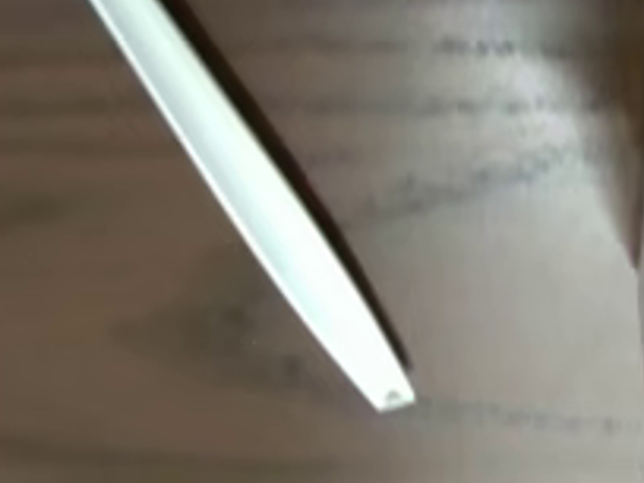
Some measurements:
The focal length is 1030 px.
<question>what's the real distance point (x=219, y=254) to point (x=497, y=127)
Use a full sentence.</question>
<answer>The vector from point (x=219, y=254) to point (x=497, y=127) has a length of 5.1 cm.</answer>
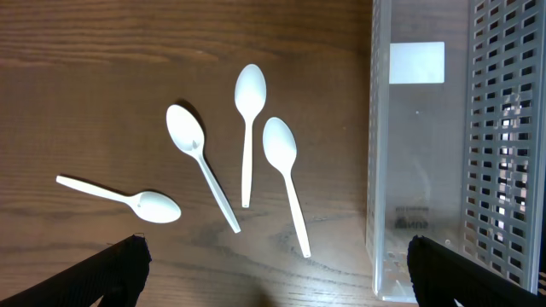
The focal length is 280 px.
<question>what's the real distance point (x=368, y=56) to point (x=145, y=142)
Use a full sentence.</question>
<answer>The vector from point (x=368, y=56) to point (x=145, y=142) has a length of 28.4 cm.</answer>
